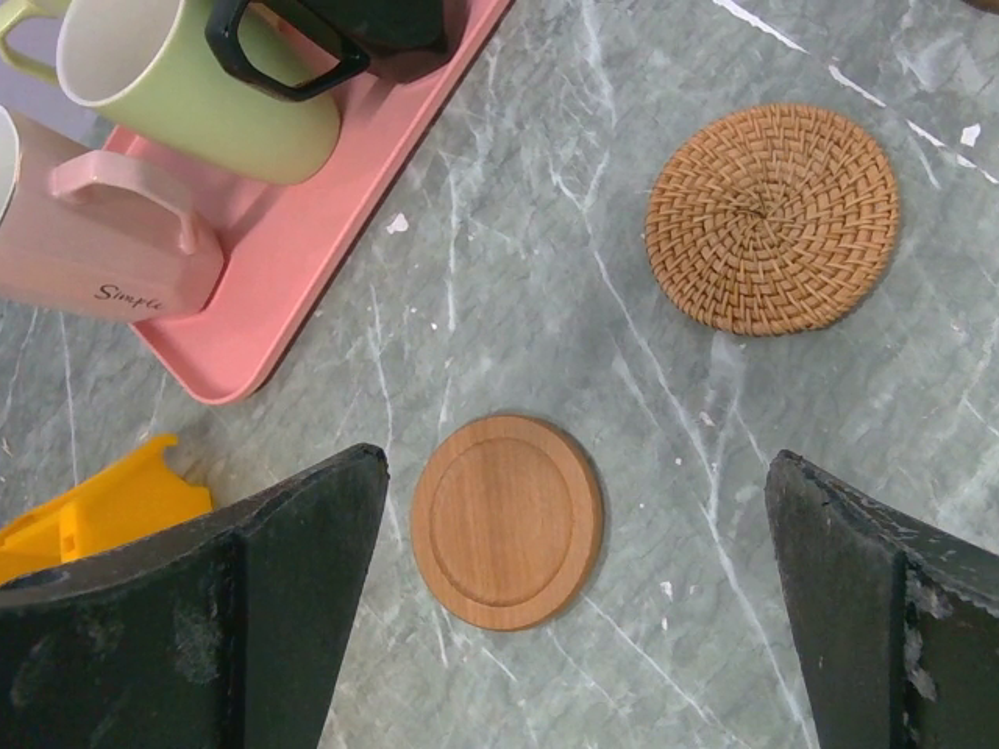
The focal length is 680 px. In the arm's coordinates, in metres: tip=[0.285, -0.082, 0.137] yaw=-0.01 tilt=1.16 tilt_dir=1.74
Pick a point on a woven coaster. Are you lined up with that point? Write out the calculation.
Woven coaster: at (773, 211)
Where the gripper would land, going straight down: (706, 493)
Gap right in the image ≈ 0.032 m
Gap up in the image ≈ 0.109 m
Image right, in the arm's axes = (cos(yaw), sin(yaw)) = (cos(-0.01), sin(-0.01)) = (1.000, -0.010)
Image up, in the arm's axes = (-sin(yaw), cos(yaw)) = (0.010, 1.000)
Move = gap right × image right + gap up × image up = 0.032 × (1.000, -0.010) + 0.109 × (0.010, 1.000) = (0.033, 0.109) m
New position = tip + move = (0.285, -0.082) + (0.033, 0.109) = (0.318, 0.027) m
Distance to move = √(0.033² + 0.109²) = 0.114 m
Lined up (within 0.02 m)? 0.114 ≥ 0.02, so no
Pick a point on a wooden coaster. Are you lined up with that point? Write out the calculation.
Wooden coaster: at (506, 498)
Where the gripper would land, going straight down: (706, 493)
Gap right in the image ≈ -0.084 m
Gap up in the image ≈ -0.002 m
Image right, in the arm's axes = (cos(yaw), sin(yaw)) = (cos(-0.01), sin(-0.01)) = (1.000, -0.010)
Image up, in the arm's axes = (-sin(yaw), cos(yaw)) = (0.010, 1.000)
Move = gap right × image right + gap up × image up = -0.084 × (1.000, -0.010) + (-0.002) × (0.010, 1.000) = (-0.084, -0.001) m
New position = tip + move = (0.285, -0.082) + (-0.084, -0.001) = (0.201, -0.083) m
Distance to move = √((-0.084)² + (-0.001)²) = 0.084 m
Lined up (within 0.02 m)? 0.084 ≥ 0.02, so no
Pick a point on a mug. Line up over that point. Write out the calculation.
Mug: at (74, 234)
Where the gripper would land, going straight down: (706, 493)
Gap right in the image ≈ -0.261 m
Gap up in the image ≈ 0.110 m
Image right, in the arm's axes = (cos(yaw), sin(yaw)) = (cos(-0.01), sin(-0.01)) = (1.000, -0.010)
Image up, in the arm's axes = (-sin(yaw), cos(yaw)) = (0.010, 1.000)
Move = gap right × image right + gap up × image up = -0.261 × (1.000, -0.010) + 0.110 × (0.010, 1.000) = (-0.260, 0.113) m
New position = tip + move = (0.285, -0.082) + (-0.260, 0.113) = (0.025, 0.031) m
Distance to move = √((-0.260)² + 0.113²) = 0.283 m
Already lined up (within 0.02 m)? 0.283 ≥ 0.02, so no
